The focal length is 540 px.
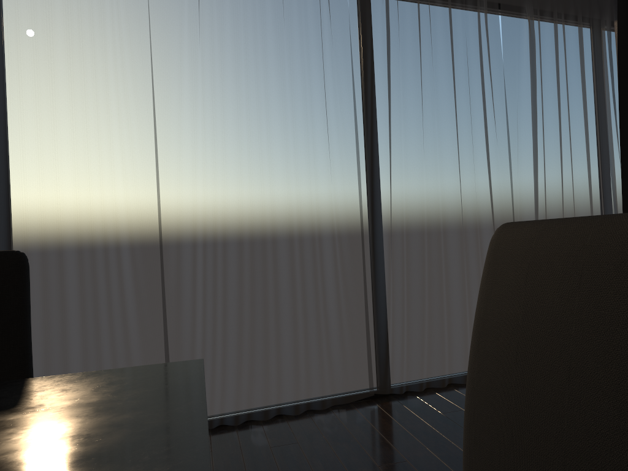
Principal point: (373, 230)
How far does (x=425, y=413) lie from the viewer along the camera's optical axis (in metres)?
2.88

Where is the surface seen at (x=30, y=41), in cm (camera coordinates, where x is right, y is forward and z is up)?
(-162, 254, 89)

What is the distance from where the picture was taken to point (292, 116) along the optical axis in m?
3.05

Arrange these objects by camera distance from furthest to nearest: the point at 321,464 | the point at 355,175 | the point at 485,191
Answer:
the point at 485,191 → the point at 355,175 → the point at 321,464

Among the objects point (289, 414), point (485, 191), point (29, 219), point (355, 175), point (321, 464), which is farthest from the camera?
point (485, 191)

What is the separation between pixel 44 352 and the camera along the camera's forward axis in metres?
2.52

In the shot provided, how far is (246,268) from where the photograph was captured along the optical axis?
2870mm

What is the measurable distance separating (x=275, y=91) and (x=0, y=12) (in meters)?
1.29

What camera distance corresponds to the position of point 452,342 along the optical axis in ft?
11.2

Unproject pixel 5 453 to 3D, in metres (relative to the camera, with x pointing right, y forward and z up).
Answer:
(-0.36, 0.53, -0.22)

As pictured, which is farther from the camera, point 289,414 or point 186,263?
point 289,414

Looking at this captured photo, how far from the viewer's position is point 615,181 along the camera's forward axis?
3.91 m

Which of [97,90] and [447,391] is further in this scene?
[447,391]

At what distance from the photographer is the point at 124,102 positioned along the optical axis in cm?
265

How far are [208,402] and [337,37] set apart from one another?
2138 mm

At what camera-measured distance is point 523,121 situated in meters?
3.68

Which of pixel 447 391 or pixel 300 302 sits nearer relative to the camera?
pixel 300 302

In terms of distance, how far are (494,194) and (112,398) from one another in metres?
3.11

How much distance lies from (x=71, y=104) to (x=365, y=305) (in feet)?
6.03

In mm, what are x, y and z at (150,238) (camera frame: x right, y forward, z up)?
(-1110, 2688, -44)

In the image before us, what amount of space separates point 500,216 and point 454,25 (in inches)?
50.4

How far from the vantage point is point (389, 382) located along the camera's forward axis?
3.20 m

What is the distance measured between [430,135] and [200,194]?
144cm
